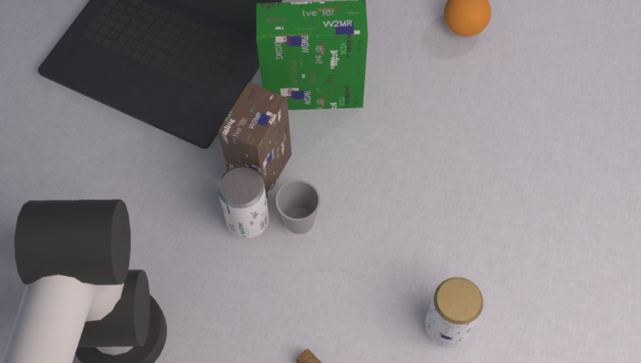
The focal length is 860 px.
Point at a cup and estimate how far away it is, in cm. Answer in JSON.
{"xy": [298, 205], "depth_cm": 132.3}
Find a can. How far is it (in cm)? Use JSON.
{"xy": [243, 202], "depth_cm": 120.4}
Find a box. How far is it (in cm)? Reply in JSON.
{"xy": [258, 134], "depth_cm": 119.0}
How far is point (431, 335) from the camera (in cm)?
122.2
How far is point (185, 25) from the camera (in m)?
1.469
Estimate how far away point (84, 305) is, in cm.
101.3
